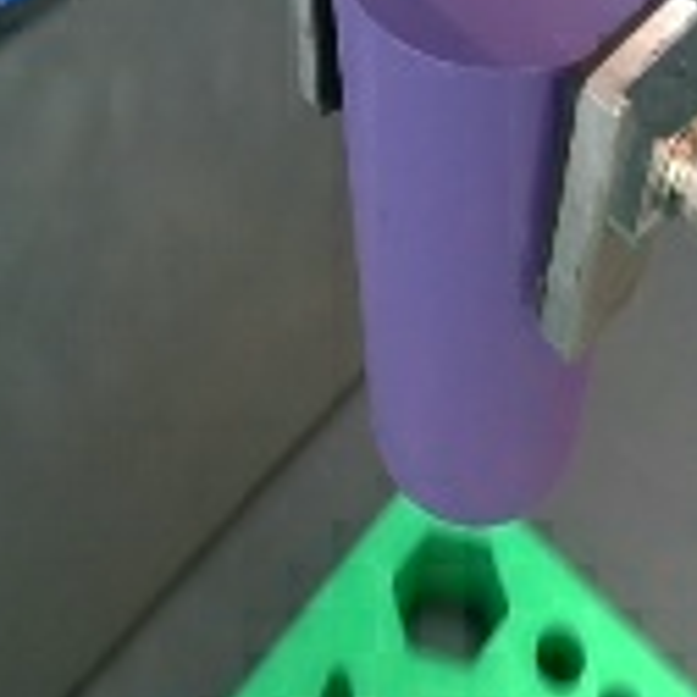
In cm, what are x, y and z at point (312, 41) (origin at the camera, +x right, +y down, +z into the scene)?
(-0.6, -4.0, 15.0)

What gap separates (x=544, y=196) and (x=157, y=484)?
0.35 meters

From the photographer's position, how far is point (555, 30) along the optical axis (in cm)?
11.7

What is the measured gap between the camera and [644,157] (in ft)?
0.37

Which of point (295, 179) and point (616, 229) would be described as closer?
point (616, 229)

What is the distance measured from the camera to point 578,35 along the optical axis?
0.384 ft

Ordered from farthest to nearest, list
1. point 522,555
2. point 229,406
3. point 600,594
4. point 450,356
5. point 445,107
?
point 229,406
point 600,594
point 522,555
point 450,356
point 445,107

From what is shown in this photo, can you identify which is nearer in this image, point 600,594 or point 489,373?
point 489,373

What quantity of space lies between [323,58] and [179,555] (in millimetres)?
332

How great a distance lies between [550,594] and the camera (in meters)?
0.38

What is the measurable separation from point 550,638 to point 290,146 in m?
0.24

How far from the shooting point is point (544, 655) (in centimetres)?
38.8

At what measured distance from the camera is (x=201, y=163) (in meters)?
0.46

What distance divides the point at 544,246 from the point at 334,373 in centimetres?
36.1

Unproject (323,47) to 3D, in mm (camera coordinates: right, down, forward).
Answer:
(-4, -39, 151)

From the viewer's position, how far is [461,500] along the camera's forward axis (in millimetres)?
187

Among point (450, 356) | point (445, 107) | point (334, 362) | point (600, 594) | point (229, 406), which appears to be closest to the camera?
point (445, 107)

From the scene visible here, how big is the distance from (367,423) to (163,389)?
0.12 meters

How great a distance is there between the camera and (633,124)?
0.360 feet

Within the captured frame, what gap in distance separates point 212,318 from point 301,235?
0.205ft

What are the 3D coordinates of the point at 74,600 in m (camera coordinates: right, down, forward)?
(-0.131, 0.091, 0.426)

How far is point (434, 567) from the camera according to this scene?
419 millimetres

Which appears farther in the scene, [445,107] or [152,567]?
[152,567]
